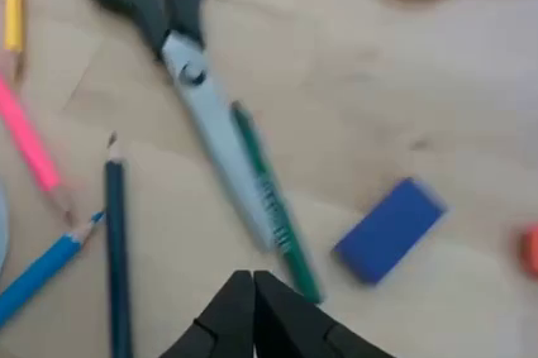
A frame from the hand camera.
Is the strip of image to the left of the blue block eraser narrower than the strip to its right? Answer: no
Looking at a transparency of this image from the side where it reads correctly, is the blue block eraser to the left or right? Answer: right
